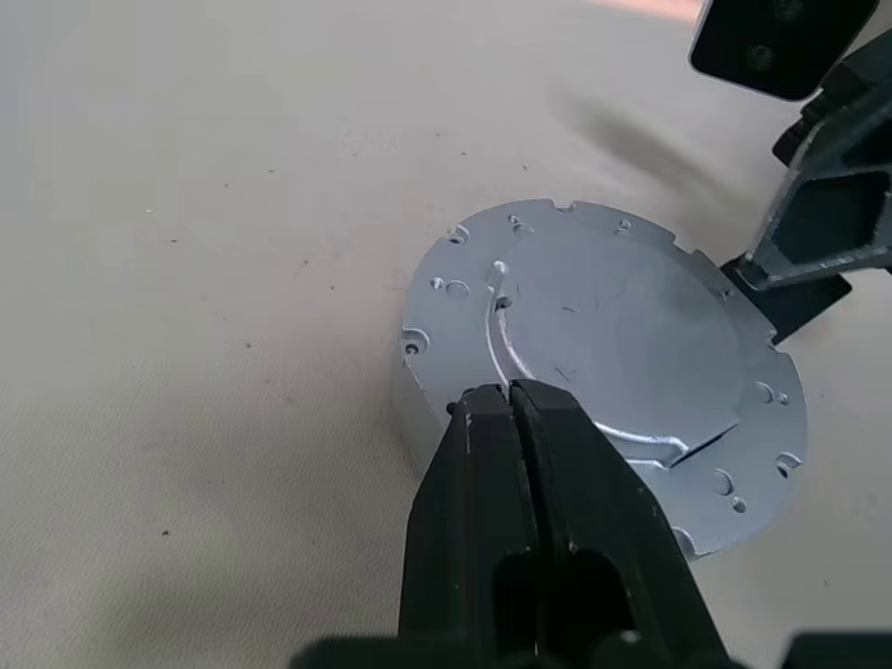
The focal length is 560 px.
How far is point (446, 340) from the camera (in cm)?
12.2
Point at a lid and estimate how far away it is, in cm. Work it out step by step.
Position in the image: (613, 335)
Endpoints: (422, 258), (802, 461)
Apparent size = sqrt((802 - 422)^2 + (461 - 258)^2) = 431 px
Actual size ≈ 9.7 cm
Distance from the camera = focal length * actual size / apparent size = 560 * 9.7 / 431 = 12.6 cm
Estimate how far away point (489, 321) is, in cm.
12.8
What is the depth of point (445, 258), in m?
0.14
